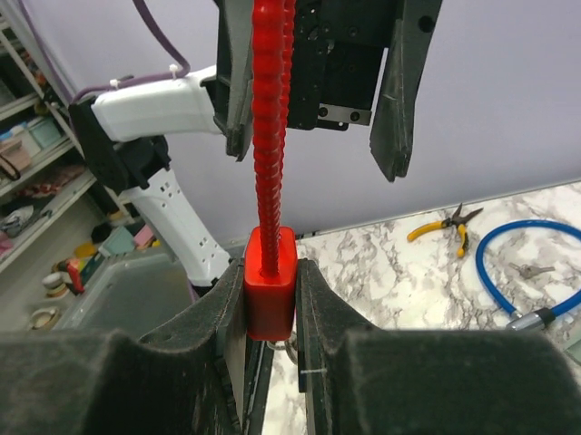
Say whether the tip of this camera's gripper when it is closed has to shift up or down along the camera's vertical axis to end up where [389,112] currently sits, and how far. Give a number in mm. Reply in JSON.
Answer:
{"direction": "up", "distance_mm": 65}

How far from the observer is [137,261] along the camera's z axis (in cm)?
100.9

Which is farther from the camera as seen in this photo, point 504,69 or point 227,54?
point 504,69

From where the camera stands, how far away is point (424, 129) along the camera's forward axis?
0.716 meters

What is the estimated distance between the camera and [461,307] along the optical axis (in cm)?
55.6

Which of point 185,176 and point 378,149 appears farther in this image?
point 185,176

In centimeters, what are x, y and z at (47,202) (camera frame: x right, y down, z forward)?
(-165.1, -11.8, 236.5)

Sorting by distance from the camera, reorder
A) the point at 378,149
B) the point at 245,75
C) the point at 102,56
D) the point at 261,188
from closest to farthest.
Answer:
the point at 261,188 < the point at 245,75 < the point at 378,149 < the point at 102,56

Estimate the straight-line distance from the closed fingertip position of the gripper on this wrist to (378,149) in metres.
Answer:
0.071

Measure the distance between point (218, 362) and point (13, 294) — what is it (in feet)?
9.146

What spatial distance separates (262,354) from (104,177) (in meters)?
0.381

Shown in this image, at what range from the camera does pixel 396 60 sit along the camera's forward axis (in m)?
0.158

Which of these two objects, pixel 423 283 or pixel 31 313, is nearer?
pixel 423 283

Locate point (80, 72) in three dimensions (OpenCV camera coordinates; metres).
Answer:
(-0.425, -0.294, 0.702)

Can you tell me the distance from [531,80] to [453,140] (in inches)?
6.46

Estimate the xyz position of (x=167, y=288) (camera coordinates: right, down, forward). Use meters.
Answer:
(-0.304, 0.166, 0.857)

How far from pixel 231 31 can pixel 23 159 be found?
2.479m

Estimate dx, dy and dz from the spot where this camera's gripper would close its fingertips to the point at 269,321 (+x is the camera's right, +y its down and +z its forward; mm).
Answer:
(-3, 16, -24)

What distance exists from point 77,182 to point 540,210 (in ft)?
9.144

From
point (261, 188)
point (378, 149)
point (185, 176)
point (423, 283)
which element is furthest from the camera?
point (185, 176)

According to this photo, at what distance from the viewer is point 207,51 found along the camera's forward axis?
2.156 ft

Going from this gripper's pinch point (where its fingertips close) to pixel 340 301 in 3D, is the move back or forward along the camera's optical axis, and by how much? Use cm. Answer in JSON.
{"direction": "back", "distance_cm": 5.3}

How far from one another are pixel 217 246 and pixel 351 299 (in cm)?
25.9

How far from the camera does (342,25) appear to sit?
0.617 feet

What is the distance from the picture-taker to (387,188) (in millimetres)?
804

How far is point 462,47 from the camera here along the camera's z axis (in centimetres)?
62.3

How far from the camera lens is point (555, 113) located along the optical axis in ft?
2.219
